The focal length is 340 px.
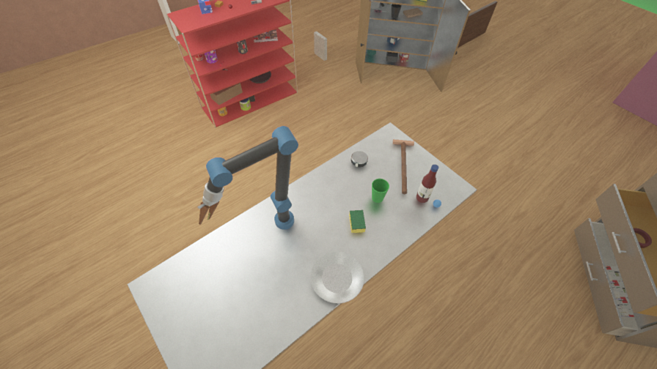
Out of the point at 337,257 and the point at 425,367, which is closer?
the point at 337,257

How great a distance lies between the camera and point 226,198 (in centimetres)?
236.3

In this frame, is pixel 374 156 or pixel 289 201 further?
pixel 374 156

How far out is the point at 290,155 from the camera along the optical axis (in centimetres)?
118.8

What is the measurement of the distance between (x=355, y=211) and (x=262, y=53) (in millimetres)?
1599

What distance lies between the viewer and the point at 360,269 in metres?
1.396

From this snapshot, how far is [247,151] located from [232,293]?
59.6 centimetres

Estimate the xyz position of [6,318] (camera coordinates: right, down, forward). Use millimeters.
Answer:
(-1757, 734, 1880)

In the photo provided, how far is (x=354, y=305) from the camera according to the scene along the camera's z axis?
1.947 m

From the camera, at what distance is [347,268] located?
4.645 ft

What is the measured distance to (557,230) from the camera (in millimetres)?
2250

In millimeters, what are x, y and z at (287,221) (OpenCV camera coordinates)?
(-178, 162, 1506)

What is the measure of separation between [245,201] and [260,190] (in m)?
0.132

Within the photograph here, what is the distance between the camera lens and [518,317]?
1.921m

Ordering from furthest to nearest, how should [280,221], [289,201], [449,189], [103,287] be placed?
1. [103,287]
2. [449,189]
3. [280,221]
4. [289,201]

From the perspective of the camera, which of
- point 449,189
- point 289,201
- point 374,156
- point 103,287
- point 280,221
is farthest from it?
point 103,287

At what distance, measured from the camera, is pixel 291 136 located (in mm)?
1127

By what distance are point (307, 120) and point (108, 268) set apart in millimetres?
1716

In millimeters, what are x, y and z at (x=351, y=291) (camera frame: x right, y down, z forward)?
(90, 421, 1351)

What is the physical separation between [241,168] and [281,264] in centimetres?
50.1

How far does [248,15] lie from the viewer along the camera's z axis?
2541 mm

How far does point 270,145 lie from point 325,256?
554 millimetres

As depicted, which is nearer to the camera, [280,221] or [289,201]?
[289,201]
